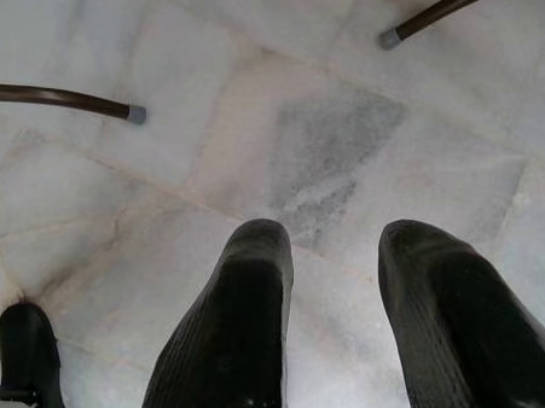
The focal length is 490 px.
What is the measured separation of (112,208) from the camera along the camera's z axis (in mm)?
679

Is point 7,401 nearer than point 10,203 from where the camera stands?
Yes

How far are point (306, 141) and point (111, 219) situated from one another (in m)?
0.294

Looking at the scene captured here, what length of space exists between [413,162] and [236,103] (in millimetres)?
266

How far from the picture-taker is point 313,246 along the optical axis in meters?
0.664

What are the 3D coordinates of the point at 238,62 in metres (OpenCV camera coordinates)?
(-0.050, -0.210, 0.718)

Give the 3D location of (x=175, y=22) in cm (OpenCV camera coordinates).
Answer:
(-14.6, -27.6, 73.2)

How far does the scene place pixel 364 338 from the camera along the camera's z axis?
641 millimetres

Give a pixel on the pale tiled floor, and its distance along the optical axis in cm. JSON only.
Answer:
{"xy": [335, 74], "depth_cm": 71.1}

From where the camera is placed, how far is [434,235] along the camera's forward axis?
86mm

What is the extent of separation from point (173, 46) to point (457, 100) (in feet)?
1.389

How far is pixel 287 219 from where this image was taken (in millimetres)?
671

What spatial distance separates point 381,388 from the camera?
24.80 inches

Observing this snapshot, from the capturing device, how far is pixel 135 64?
28.37 inches

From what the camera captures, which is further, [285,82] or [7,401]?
[285,82]

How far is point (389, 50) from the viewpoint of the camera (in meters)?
0.717

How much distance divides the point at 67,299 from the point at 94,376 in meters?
0.108
